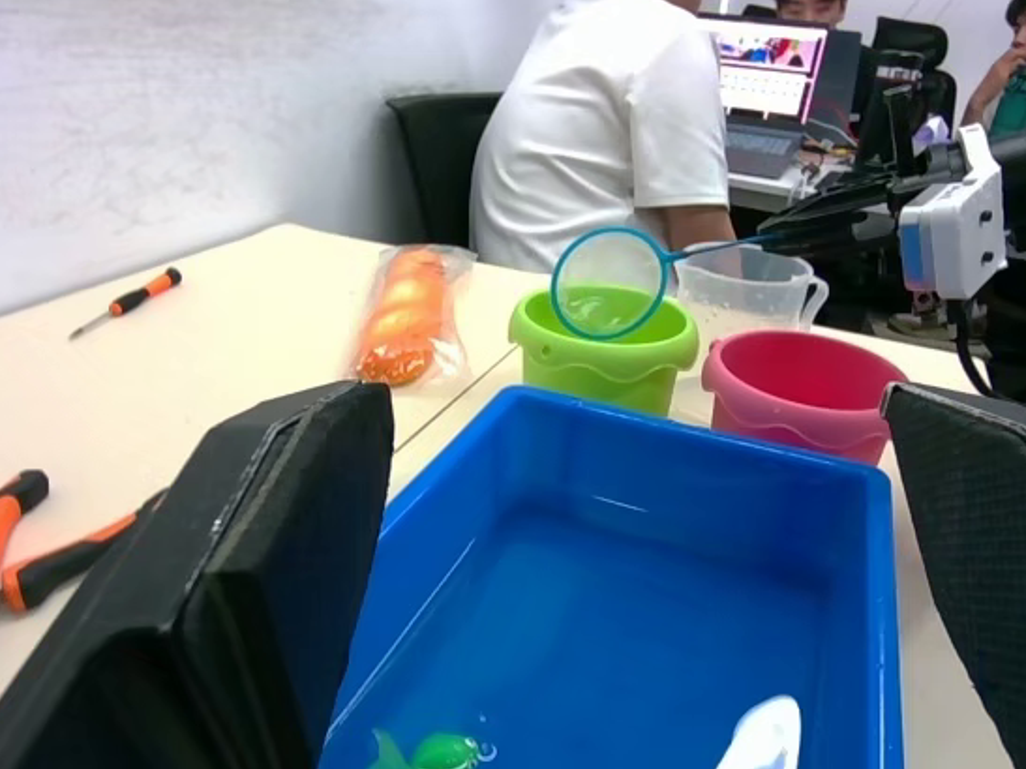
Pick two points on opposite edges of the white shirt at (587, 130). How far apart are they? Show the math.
Physical span ~ 32.4 cm
Edge pixels: (486, 130), (724, 130)
Span in pixels = 724 - 486 = 238 px
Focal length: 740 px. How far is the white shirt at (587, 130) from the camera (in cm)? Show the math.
Distance = focal length * physical span / span in pixels = 740 * 32.4 / 238 = 100.7 cm
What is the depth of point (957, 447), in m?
0.082
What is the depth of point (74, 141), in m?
0.648
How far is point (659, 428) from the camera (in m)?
0.355
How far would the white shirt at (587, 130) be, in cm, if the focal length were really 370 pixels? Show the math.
Distance = focal length * physical span / span in pixels = 370 * 32.4 / 238 = 50.4 cm
